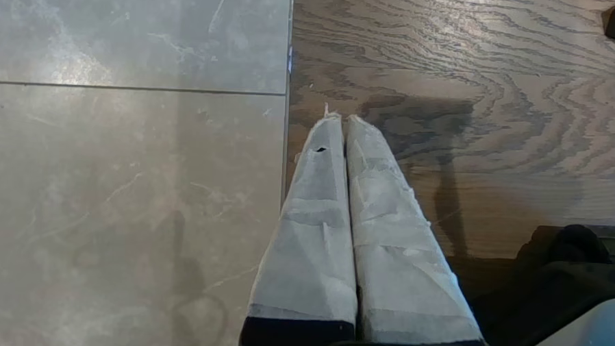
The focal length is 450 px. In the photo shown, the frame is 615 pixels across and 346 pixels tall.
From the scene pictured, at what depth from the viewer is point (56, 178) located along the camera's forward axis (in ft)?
1.911

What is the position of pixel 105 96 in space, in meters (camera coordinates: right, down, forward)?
(-0.260, -0.099, 0.564)

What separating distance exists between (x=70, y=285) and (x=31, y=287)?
2.32 inches

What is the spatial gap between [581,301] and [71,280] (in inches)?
23.66

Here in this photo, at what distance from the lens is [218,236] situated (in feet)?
1.926

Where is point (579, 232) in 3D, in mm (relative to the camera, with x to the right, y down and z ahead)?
(321, 70, 517)

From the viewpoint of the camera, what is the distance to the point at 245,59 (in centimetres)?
55.3

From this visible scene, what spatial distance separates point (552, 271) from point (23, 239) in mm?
648

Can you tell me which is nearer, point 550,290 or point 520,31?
point 550,290

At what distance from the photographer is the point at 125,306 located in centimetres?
60.6

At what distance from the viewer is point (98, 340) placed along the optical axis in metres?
0.616

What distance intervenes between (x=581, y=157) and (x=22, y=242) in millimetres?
750

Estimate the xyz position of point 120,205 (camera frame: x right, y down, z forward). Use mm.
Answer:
(-245, 43, 584)

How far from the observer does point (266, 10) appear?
21.40 inches

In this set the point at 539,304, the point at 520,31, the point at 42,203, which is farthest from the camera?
the point at 42,203

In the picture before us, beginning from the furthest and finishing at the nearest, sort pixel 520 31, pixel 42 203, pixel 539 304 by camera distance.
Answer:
1. pixel 42 203
2. pixel 520 31
3. pixel 539 304

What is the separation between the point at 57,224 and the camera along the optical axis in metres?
0.593

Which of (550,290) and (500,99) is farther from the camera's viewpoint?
(500,99)

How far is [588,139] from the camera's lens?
1.825ft

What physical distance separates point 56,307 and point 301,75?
46.5cm

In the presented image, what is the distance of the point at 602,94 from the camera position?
1.796 feet

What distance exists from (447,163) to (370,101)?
128 millimetres

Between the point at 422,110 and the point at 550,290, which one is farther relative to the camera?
the point at 422,110
